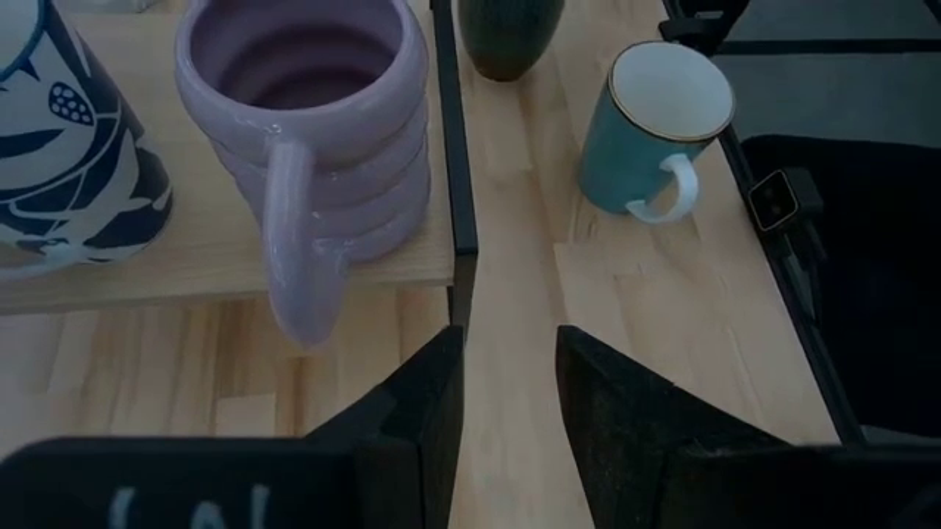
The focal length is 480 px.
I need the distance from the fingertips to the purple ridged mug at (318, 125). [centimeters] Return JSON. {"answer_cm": 9.6}
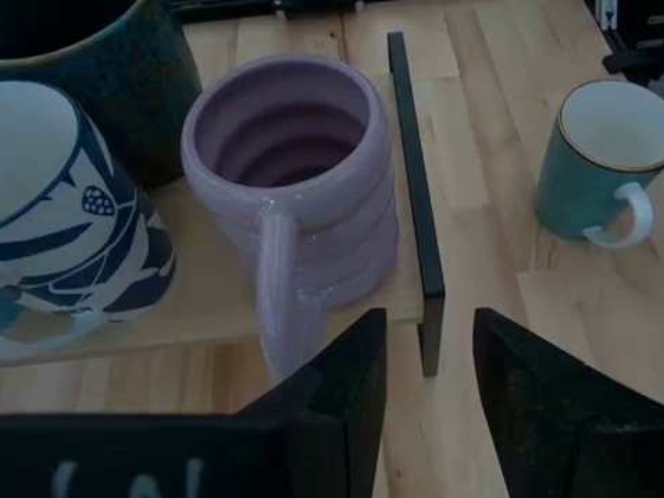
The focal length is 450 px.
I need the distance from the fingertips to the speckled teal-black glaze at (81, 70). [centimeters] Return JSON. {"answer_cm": 20.3}
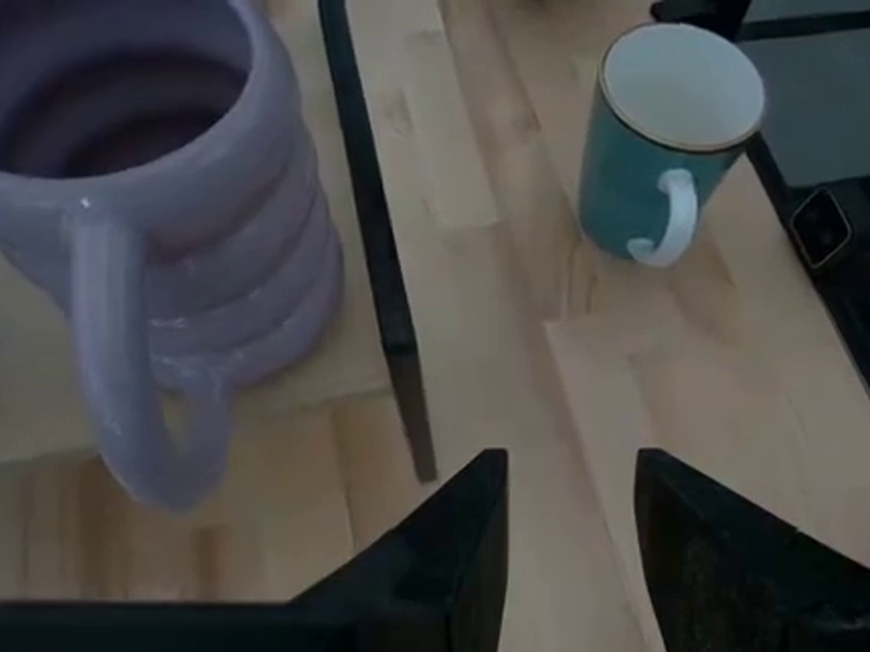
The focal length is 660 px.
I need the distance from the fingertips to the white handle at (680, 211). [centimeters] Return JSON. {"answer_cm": 26.9}
